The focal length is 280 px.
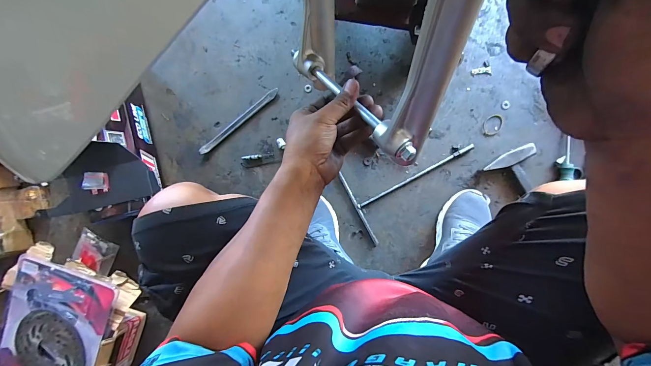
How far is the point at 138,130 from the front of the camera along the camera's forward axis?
67.9 centimetres

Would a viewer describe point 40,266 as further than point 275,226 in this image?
Yes

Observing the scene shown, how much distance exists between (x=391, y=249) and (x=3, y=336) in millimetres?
901

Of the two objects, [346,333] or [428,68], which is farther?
[346,333]

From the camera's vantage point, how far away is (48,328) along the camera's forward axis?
2.036 feet

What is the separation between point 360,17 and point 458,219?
46.7 centimetres

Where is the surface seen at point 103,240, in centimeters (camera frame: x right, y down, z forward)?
(-57.5, 14.8, 72.5)

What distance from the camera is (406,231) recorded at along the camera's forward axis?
2.188 feet

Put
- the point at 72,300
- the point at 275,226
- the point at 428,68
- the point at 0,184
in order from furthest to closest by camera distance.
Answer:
the point at 0,184, the point at 72,300, the point at 275,226, the point at 428,68

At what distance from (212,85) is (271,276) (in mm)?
604

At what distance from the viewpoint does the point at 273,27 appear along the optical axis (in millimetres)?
700

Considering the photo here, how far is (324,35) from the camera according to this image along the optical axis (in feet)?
1.148

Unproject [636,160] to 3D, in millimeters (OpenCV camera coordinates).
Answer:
(146, -11, 131)

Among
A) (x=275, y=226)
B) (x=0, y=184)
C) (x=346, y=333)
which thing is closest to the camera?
(x=346, y=333)

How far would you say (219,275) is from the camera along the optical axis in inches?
11.10

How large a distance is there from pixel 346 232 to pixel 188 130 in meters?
0.482

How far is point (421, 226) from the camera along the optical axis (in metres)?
0.663

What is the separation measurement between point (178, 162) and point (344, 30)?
1.760 feet

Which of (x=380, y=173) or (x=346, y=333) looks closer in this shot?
(x=346, y=333)

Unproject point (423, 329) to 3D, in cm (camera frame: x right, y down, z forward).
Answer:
(8.4, 12.5, 24.0)

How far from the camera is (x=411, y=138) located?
293 mm

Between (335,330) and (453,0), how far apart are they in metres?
0.268

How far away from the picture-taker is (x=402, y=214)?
66.9 centimetres
